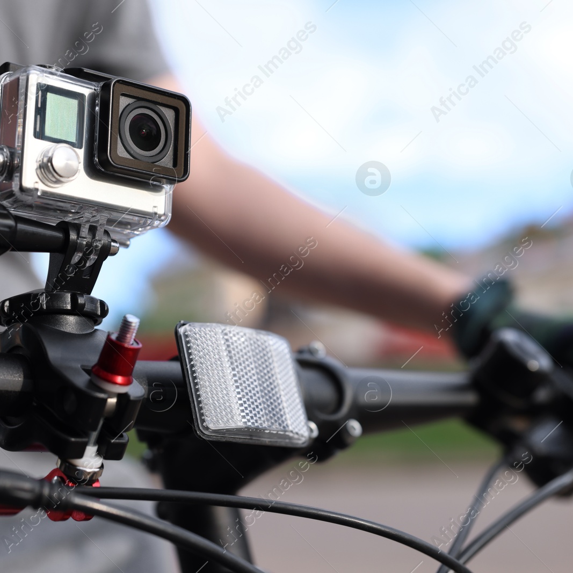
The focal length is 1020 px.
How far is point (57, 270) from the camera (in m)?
0.356
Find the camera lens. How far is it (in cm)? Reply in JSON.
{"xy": [144, 131], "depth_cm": 34.9}
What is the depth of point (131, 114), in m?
0.345
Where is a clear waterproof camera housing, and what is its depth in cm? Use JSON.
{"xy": [78, 147], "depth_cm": 33.5}
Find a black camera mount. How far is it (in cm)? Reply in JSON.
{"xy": [55, 338], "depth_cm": 34.6}
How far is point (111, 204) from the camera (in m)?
0.342
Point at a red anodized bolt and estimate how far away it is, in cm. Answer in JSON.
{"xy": [118, 357], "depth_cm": 32.6}
